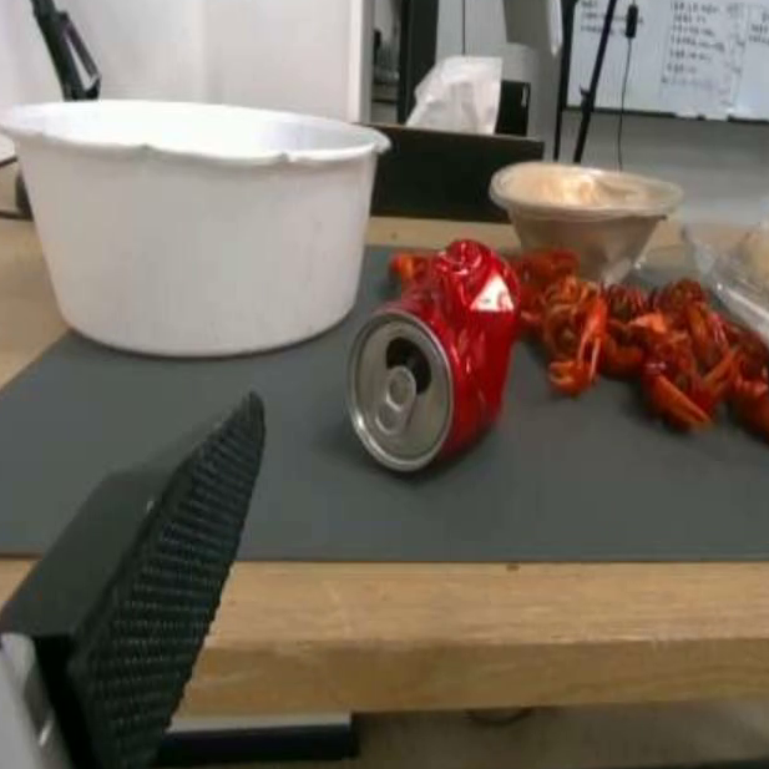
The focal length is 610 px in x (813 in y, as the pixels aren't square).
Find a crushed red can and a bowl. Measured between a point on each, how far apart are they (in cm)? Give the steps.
Crushed red can: at (430, 358), depth ≈ 25.3 cm
Bowl: at (600, 214), depth ≈ 42.9 cm
Gap across the image ≈ 13.3 cm
Depth gap = 42.9 − 25.3 = 17.6 cm
Total distance = √(gap across the image² + depth gap²) = √(13.3² + 17.6²) = 22.1 cm
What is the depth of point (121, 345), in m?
0.34
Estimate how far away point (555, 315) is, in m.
0.38
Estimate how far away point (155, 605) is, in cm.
8.0
